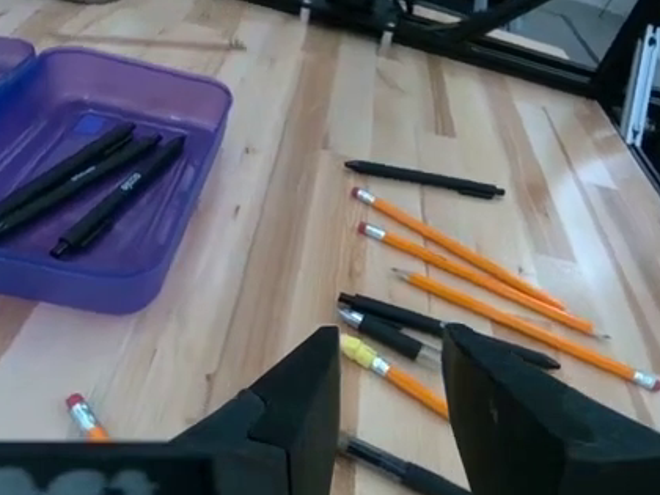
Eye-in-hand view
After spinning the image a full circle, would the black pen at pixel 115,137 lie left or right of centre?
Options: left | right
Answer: left
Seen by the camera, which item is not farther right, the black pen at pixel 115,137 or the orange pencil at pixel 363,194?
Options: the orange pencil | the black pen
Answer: the black pen
